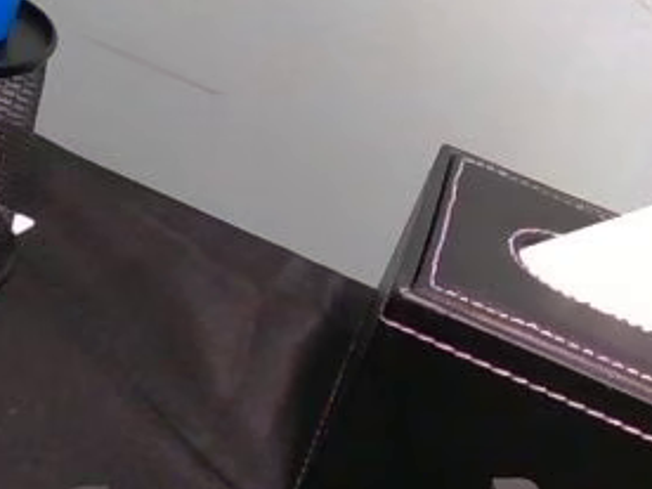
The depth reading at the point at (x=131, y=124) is 74.1cm.
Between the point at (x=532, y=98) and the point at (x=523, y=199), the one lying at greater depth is the point at (x=532, y=98).
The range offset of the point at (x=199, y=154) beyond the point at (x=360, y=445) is 45.7cm.
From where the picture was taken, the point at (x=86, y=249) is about 38.2cm away.
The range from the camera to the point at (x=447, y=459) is 27.5cm.
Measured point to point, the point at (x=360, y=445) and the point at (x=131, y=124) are 51.5cm apart.
